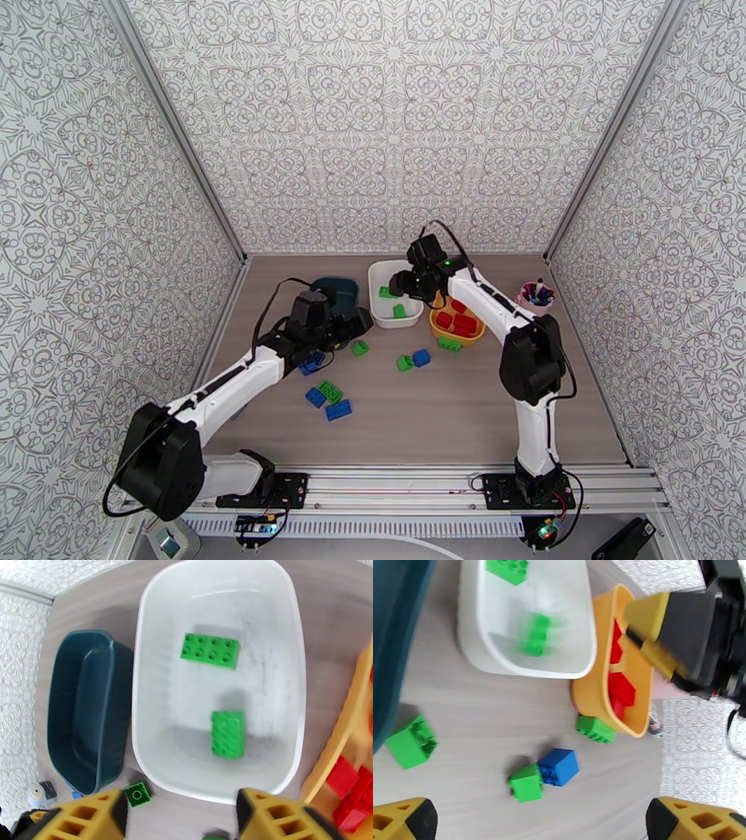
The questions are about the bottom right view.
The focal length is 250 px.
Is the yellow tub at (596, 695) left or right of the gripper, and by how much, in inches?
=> Right by 3.2 in
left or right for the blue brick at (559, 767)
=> Right
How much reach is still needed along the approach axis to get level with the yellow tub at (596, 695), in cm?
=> 22.3 cm
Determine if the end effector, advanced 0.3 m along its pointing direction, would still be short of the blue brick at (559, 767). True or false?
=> False
